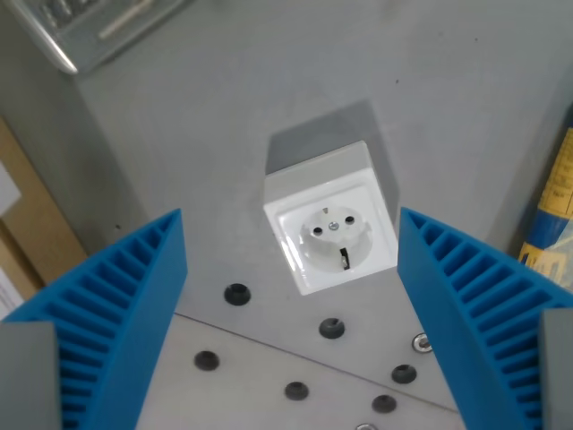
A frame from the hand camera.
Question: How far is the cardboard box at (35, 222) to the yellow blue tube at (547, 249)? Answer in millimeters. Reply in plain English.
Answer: Straight-line distance, the cardboard box at (35, 222) to the yellow blue tube at (547, 249): 293 mm.

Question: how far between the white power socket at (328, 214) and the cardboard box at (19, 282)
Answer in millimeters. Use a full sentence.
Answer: The distance from the white power socket at (328, 214) to the cardboard box at (19, 282) is 170 mm.

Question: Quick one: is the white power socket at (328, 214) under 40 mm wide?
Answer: No.

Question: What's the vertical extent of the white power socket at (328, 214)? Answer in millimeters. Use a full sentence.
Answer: The white power socket at (328, 214) rises 50 mm from the work surface.

